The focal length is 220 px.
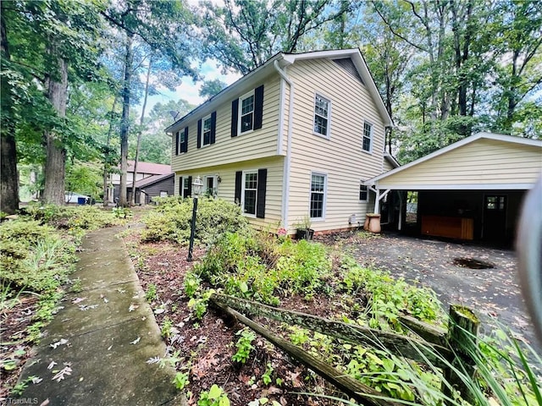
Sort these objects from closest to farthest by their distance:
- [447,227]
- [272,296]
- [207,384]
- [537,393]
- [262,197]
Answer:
[537,393] < [207,384] < [272,296] < [262,197] < [447,227]

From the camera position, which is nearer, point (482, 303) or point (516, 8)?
point (482, 303)

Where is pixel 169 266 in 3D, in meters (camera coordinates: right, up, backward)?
(-1.97, -1.23, -4.32)

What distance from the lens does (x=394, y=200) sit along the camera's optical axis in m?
12.9

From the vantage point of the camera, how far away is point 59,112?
8219 mm

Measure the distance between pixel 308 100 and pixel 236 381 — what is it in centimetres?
794

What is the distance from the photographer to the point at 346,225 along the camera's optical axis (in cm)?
995

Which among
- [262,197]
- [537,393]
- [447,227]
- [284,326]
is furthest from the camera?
[447,227]

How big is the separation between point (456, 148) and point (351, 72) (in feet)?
16.5

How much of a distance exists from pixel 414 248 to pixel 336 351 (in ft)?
21.3

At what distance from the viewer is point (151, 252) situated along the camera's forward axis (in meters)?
5.12

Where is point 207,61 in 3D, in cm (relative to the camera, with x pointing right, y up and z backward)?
(-443, 995, -1561)

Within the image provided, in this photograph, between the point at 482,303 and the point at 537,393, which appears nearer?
the point at 537,393

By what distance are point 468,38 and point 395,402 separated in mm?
17836

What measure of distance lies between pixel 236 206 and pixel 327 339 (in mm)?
5897

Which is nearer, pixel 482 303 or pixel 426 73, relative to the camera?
pixel 482 303

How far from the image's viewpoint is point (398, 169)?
361 inches

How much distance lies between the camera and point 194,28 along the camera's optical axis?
1414 cm

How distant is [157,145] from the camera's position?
36156 mm

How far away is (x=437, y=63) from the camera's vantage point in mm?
12414

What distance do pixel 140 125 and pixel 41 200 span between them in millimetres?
8141

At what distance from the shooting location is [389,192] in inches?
496

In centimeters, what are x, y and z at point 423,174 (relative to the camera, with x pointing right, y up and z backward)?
(588, 110, -861)
